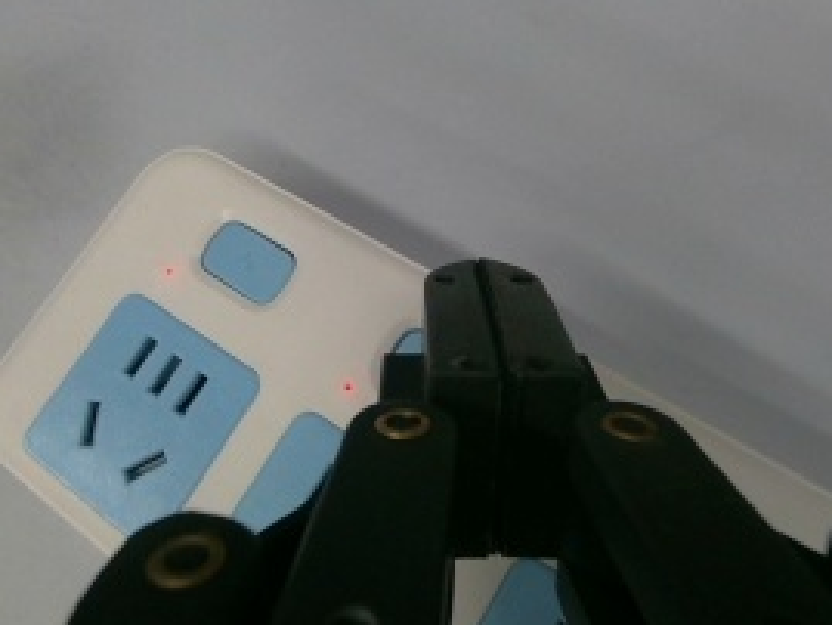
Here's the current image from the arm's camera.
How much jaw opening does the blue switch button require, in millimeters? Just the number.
11
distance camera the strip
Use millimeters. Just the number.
120
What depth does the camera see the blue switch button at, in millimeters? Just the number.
124
